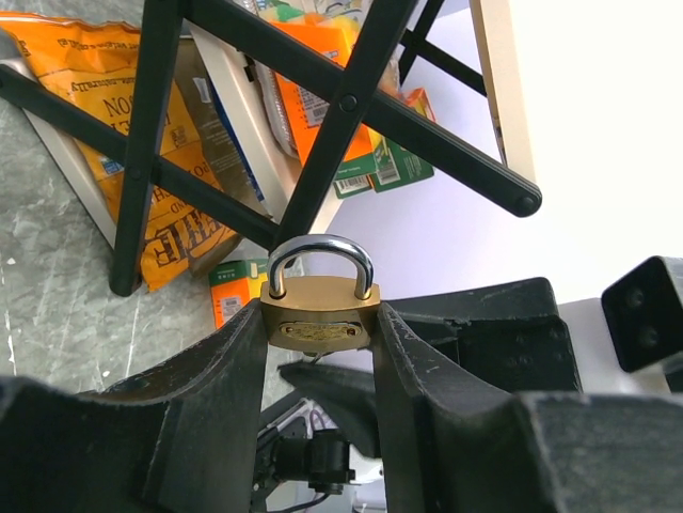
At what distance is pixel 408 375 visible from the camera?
0.267 feet

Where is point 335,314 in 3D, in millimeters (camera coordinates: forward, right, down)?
(121, -1, 16)

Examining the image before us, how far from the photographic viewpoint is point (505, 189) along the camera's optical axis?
0.308m

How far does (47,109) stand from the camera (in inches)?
14.61

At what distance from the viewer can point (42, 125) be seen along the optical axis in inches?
15.49

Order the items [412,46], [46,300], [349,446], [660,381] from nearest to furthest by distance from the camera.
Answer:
1. [660,381]
2. [46,300]
3. [349,446]
4. [412,46]

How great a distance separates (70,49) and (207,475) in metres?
0.458

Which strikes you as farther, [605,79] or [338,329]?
[605,79]

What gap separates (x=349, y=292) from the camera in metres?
0.128

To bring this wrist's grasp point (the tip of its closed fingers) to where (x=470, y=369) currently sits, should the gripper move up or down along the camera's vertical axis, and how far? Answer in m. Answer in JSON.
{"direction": "down", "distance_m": 0.036}

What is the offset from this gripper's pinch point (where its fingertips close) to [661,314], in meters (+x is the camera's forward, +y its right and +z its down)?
(0.019, 0.137, 0.005)

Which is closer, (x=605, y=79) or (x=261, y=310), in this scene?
(x=261, y=310)

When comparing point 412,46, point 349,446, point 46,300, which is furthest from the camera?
point 412,46

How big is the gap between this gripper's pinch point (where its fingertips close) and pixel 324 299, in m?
0.025

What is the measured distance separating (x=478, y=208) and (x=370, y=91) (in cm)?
58.5

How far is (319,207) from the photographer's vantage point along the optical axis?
343 mm

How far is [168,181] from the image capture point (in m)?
0.376

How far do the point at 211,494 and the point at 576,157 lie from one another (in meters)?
0.841

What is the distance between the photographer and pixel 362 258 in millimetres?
114

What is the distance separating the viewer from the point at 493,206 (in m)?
0.804

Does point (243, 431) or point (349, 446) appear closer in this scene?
point (243, 431)

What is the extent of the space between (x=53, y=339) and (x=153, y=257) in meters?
0.119

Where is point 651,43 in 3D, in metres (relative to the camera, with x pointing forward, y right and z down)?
(0.701, 0.527, -0.365)

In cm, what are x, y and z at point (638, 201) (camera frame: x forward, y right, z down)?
(72.0, 52.0, -10.0)

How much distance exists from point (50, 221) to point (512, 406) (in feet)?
1.564

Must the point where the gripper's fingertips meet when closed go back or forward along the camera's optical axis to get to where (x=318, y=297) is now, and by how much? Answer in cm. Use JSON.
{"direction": "back", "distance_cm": 2.4}

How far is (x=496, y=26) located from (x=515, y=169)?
0.332 feet
